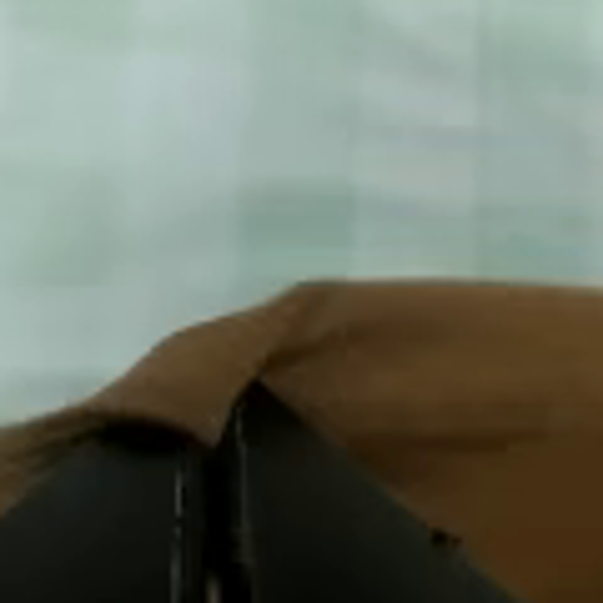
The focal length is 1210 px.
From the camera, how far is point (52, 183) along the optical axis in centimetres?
37.1

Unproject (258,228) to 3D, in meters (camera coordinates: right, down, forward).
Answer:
(-0.013, -0.023, 0.381)

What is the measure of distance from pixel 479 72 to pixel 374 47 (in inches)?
1.43

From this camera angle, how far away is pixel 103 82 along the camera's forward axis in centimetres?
37.8

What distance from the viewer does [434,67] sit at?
15.70 inches

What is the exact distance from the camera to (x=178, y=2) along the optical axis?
15.18 inches

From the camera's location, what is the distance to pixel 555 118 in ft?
1.326

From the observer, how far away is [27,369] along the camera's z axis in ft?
1.187

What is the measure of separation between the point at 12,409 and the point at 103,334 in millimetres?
35

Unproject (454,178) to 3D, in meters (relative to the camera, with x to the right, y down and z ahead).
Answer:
(0.050, -0.040, 0.395)

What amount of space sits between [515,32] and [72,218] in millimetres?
160

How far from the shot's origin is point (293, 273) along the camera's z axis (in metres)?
0.381

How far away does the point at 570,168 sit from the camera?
1.321ft

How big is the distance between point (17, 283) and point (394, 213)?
0.121 meters

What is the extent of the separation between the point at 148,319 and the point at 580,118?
15.9 centimetres

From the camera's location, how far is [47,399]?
36.2 centimetres

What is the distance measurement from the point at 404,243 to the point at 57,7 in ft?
0.441

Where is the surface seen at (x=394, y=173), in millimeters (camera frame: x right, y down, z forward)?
(30, -41, 391)
